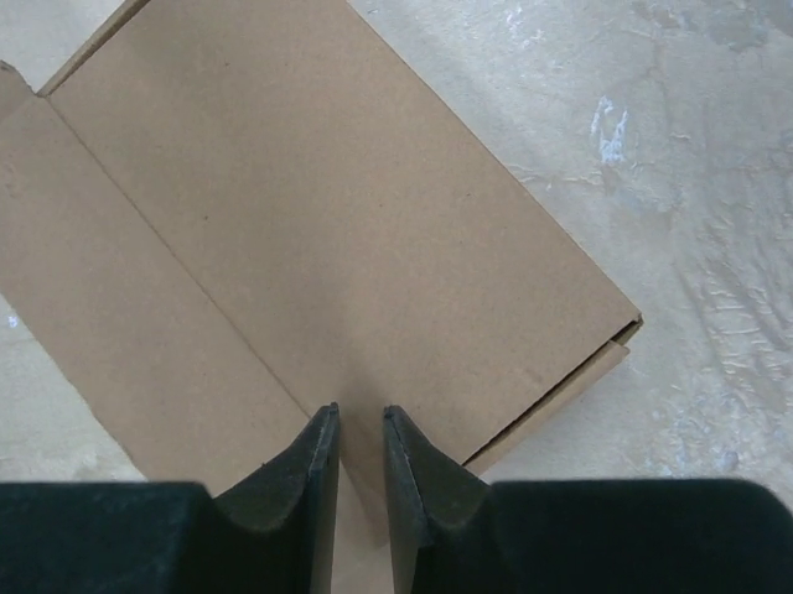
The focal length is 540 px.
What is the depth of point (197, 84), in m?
0.16
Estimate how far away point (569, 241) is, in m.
0.15
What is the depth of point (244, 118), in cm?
15.8
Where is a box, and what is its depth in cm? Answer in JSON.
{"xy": [262, 246], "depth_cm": 15.7}
